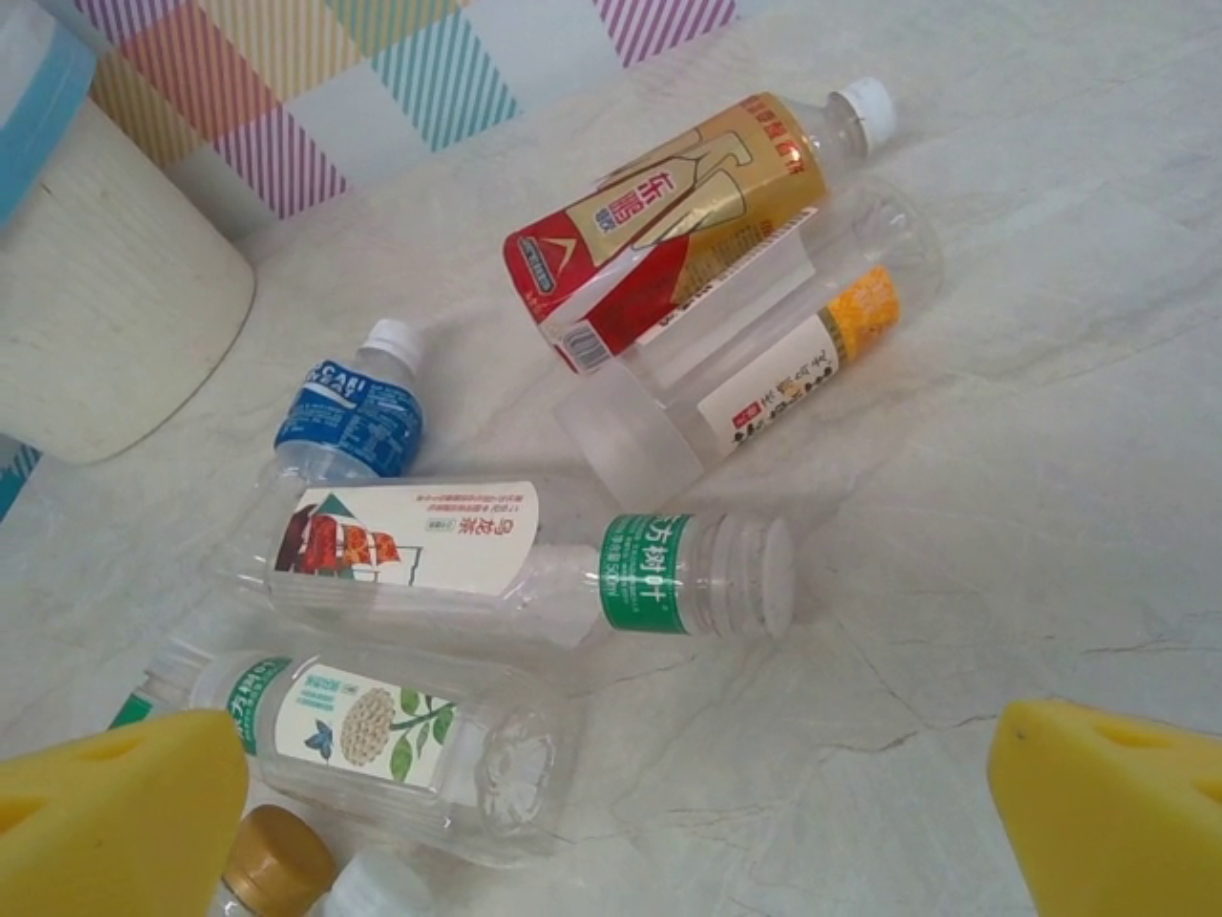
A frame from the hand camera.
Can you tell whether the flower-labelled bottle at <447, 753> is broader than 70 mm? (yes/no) no
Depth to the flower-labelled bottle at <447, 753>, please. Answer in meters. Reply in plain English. In this image, the depth of the flower-labelled bottle at <447, 753> is roughly 0.226 m.
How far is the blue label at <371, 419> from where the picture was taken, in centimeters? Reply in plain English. The camera sees the blue label at <371, 419> at a depth of 36.1 cm.
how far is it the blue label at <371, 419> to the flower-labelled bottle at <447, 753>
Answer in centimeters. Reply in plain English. The blue label at <371, 419> and the flower-labelled bottle at <447, 753> sit about 18.5 cm from each other.
